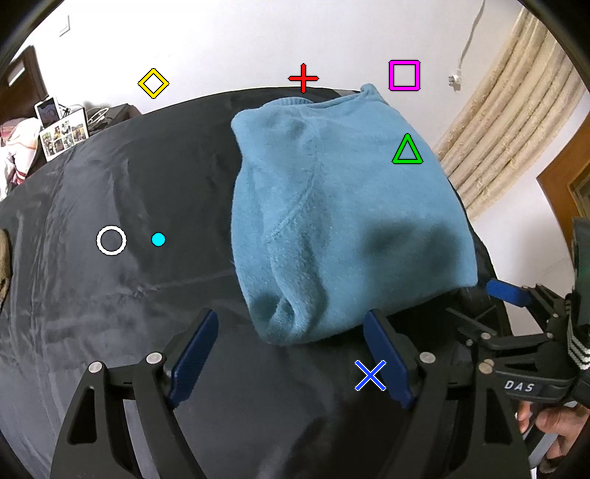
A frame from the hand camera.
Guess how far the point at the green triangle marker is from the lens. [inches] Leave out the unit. 8.1
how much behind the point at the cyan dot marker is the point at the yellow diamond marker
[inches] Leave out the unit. 14.8
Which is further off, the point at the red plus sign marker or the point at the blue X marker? point at the red plus sign marker
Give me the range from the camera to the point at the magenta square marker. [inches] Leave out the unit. 23.0
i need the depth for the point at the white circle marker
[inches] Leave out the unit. 7.7
